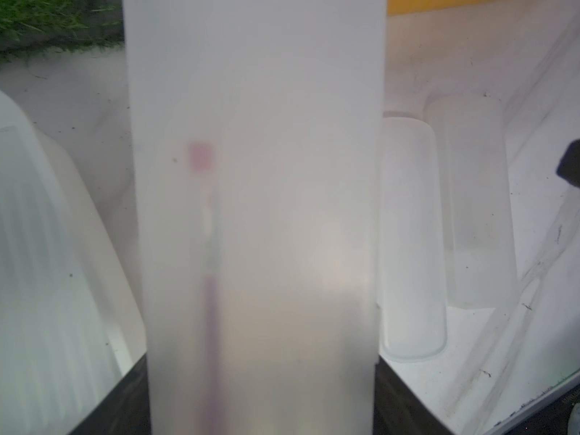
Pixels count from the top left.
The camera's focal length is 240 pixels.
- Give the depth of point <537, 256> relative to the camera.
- 303 mm
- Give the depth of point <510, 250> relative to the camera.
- 285 mm
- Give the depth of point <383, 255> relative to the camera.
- 258 mm
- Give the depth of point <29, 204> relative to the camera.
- 165 mm
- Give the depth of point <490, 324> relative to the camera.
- 283 mm
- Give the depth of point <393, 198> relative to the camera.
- 265 mm
